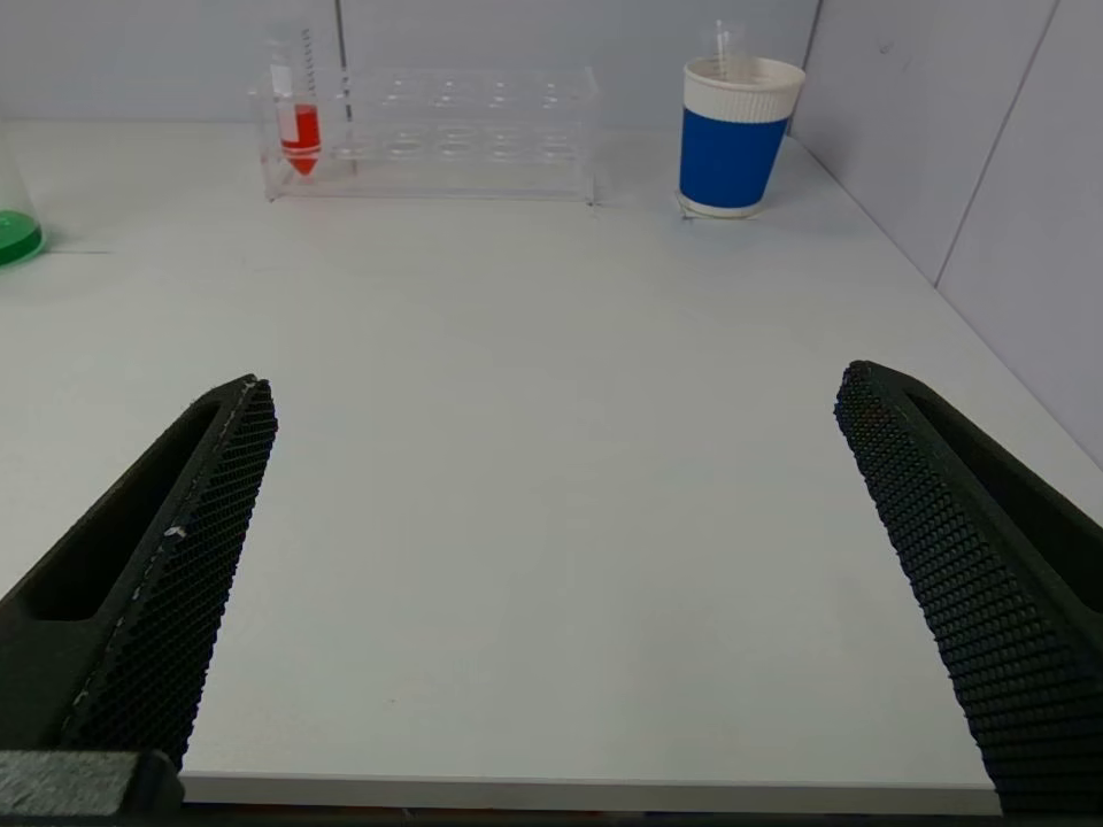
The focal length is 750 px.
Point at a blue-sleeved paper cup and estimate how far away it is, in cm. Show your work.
Pixel: (735, 118)
Edges: (737, 217), (744, 83)
Size in the image = √((744 − 737)² + (217 − 83)²) = 134 px
True size ≈ 8.9 cm
Distance = focal length × true size ÷ size in the image = 750 × 8.9 ÷ 134 = 49.8 cm
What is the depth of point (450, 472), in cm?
31.7
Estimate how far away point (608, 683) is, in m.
0.24
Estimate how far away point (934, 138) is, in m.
0.45
